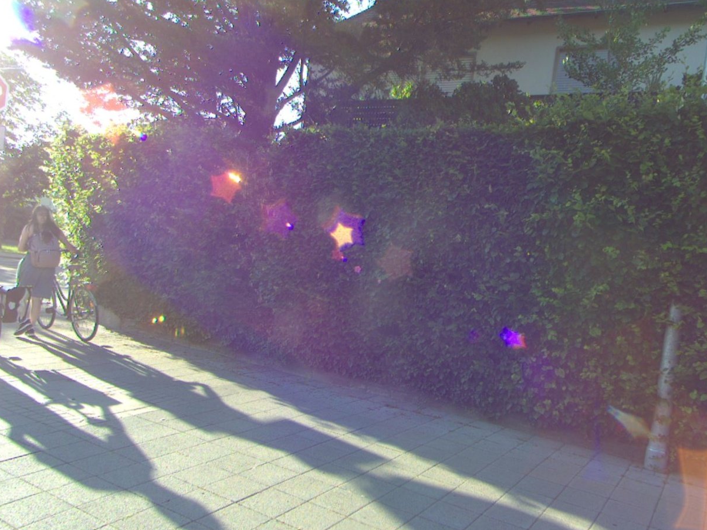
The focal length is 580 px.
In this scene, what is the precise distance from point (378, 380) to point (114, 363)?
9.88 ft

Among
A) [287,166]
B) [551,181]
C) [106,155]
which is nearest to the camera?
[551,181]

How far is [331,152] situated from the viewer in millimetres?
6613

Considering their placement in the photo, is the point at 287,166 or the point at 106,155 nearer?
the point at 287,166

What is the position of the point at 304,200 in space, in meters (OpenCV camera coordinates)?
(-0.55, -0.71, 6.75)

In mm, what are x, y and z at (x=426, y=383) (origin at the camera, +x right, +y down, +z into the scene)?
(784, 1217, 6053)

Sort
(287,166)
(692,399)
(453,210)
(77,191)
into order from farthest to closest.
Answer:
(77,191) → (287,166) → (453,210) → (692,399)

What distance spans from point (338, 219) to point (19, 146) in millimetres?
34553

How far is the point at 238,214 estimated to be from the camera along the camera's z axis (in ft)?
24.2

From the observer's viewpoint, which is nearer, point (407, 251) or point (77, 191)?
point (407, 251)

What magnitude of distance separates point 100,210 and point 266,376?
3.73 m

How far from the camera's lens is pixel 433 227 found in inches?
231

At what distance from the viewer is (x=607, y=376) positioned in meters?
4.94

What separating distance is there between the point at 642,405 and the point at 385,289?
276cm

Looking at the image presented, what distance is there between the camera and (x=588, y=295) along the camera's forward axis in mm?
5029

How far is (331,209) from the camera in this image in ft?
21.5

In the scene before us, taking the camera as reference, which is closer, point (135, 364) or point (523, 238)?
point (523, 238)

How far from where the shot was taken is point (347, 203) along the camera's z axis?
6.51m

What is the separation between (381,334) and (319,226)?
4.49 ft

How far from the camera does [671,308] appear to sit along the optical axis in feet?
15.5

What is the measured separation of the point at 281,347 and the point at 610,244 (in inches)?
158

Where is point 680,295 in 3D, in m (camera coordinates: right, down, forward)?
(2.68, 0.24, 4.53)

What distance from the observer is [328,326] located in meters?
6.68
